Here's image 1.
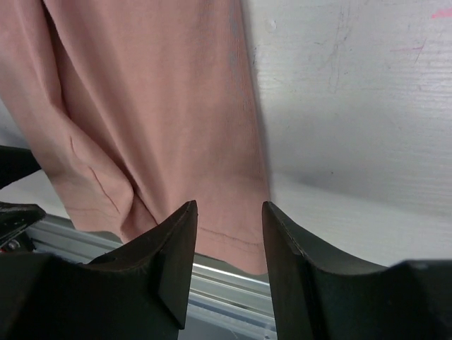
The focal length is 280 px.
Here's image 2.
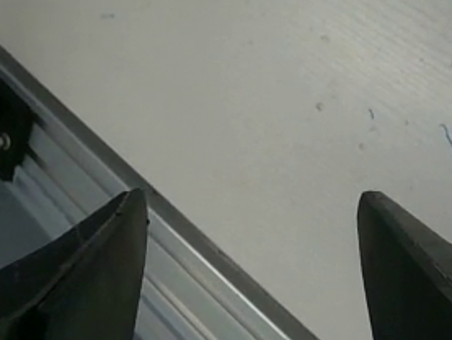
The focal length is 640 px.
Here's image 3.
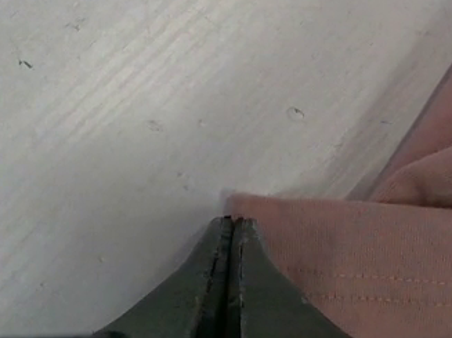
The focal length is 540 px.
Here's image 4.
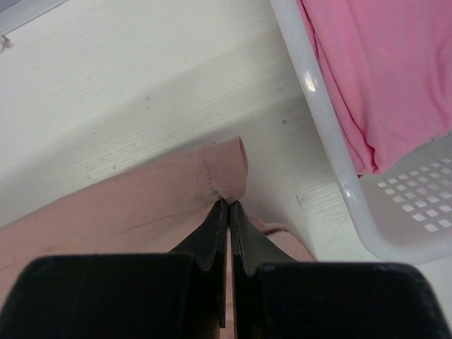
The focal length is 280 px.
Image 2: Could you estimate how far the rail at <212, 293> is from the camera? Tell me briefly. Maybe 41.2 centimeters.
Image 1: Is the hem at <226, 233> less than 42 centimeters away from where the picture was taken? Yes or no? yes
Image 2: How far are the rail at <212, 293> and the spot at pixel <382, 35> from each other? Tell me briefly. Close to 19.6 centimeters.
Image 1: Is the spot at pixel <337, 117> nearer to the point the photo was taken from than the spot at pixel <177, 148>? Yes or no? yes
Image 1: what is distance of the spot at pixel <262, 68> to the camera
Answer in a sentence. The spot at pixel <262, 68> sits about 13.4 centimeters away.
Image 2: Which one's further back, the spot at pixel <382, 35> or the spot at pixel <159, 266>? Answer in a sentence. I think the spot at pixel <159, 266>.
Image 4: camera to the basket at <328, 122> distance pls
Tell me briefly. 17.5 centimeters or so.
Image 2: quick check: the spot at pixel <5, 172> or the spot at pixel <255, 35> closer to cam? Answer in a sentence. The spot at pixel <255, 35> is closer to the camera.
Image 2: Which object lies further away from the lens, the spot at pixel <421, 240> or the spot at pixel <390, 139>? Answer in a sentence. The spot at pixel <390, 139> sits farther back.
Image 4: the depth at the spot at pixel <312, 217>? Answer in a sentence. Its depth is about 30.3 centimeters.
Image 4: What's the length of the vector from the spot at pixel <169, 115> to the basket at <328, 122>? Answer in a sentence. The distance is about 17.0 centimeters.
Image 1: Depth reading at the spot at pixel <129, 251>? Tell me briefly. Around 8.1 centimeters.
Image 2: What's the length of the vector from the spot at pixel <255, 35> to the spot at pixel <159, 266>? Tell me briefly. Close to 17.5 centimeters.
